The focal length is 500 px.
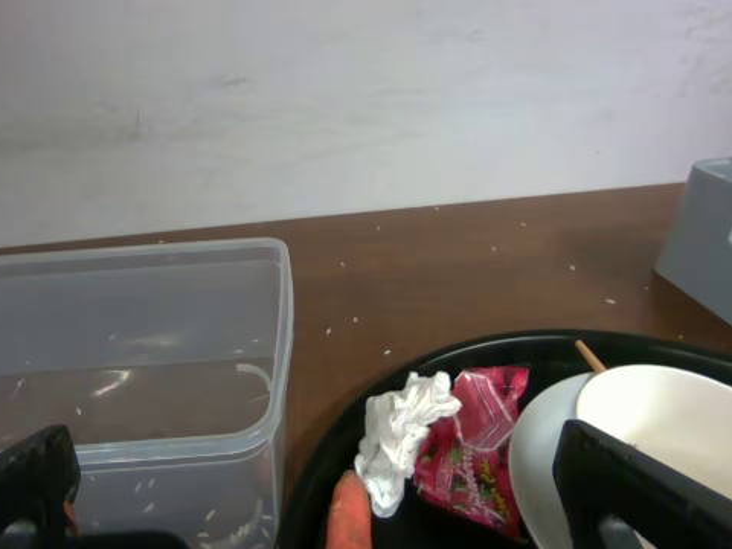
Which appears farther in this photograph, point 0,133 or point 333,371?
point 0,133

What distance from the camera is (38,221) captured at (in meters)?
0.567

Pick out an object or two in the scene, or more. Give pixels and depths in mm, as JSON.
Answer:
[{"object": "carrot", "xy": [349, 516], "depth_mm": 247}]

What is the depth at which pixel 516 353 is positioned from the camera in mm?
364

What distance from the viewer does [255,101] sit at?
550mm

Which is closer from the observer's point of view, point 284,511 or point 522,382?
point 284,511

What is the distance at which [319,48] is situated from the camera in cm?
53.6

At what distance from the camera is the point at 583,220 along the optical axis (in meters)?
0.588

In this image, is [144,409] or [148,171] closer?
[144,409]

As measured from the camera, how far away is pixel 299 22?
0.520 meters

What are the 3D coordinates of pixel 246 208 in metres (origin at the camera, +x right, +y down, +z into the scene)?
(-0.151, -0.083, 0.608)

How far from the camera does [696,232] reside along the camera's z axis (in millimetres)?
444

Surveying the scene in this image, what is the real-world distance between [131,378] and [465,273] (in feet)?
1.025

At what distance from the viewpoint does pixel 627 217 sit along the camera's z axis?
23.34 inches

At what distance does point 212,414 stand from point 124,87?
0.388 m

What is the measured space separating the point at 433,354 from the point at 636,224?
0.357 metres

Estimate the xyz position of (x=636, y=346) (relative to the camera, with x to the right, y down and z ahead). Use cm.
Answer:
(18.7, 5.0, 36.2)

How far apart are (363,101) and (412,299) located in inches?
10.14
